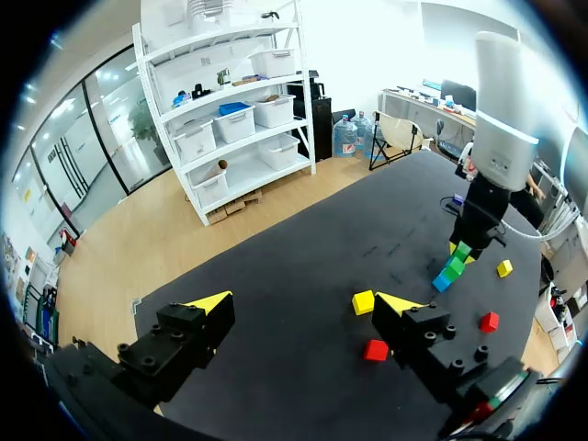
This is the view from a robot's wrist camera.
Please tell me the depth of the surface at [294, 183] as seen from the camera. Approximately 1.77 meters
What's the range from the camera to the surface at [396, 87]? Approximately 2.15 meters
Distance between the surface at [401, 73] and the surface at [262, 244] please Approximately 3.34 meters
